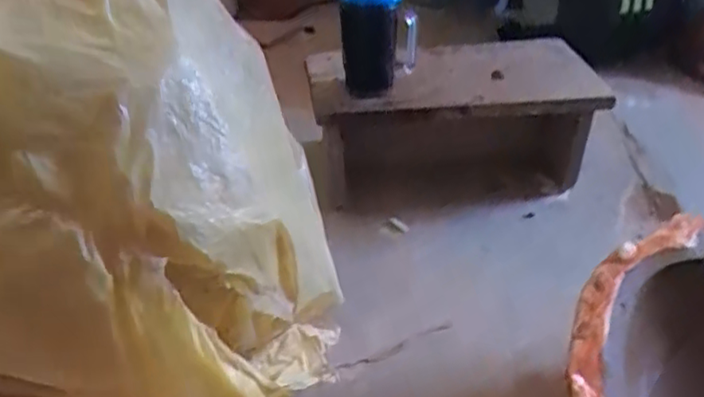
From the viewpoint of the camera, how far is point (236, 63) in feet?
1.661

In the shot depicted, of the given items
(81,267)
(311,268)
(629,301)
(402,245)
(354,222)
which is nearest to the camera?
(81,267)

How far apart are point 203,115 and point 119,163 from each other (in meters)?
0.067

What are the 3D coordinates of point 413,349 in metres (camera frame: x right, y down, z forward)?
(0.067, 0.164, 0.680)

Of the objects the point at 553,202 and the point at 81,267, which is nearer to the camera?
the point at 81,267

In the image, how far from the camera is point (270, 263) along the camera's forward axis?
0.533m

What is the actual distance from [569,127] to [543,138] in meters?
0.035

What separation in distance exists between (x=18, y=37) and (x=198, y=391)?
0.957 ft

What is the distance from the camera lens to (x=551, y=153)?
2.803 ft

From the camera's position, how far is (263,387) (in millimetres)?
535

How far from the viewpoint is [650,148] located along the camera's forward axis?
0.979 m

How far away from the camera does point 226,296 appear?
548mm

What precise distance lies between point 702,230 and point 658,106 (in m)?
0.525

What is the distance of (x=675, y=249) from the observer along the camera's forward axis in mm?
581

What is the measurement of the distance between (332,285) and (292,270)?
0.343 ft

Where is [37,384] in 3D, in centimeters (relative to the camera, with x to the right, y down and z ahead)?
(-24.5, 14.5, 48.8)

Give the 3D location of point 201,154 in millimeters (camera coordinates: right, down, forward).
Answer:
(-109, -32, 451)

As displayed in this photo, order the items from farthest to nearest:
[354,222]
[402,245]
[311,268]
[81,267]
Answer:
1. [354,222]
2. [402,245]
3. [311,268]
4. [81,267]

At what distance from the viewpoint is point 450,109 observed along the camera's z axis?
0.803 metres

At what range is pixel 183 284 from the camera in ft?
1.675

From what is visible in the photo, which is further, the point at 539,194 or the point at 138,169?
the point at 539,194

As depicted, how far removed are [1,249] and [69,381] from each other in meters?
0.125

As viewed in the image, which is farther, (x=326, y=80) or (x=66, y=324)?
(x=326, y=80)
